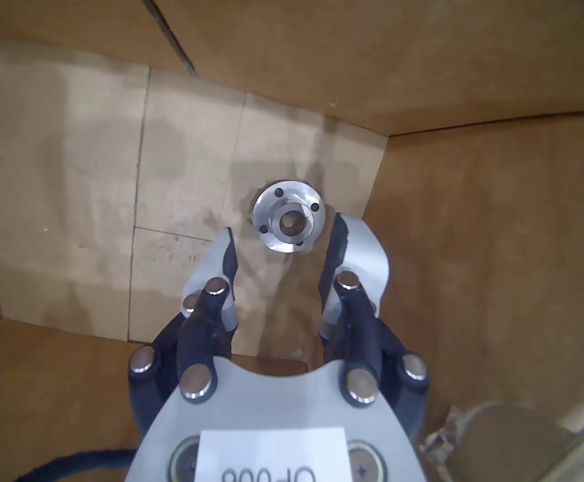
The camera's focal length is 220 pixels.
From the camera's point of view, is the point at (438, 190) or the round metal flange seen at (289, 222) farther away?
The round metal flange seen at (289, 222), by depth.
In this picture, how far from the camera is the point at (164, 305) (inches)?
7.3 inches or so.
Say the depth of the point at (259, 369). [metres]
It's about 0.204 metres away.
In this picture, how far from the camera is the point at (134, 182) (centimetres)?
Maybe 15.3 centimetres.
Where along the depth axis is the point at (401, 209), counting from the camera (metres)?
Its depth is about 0.138 metres.
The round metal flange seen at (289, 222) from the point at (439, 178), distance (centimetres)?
The distance is about 9.9 centimetres.
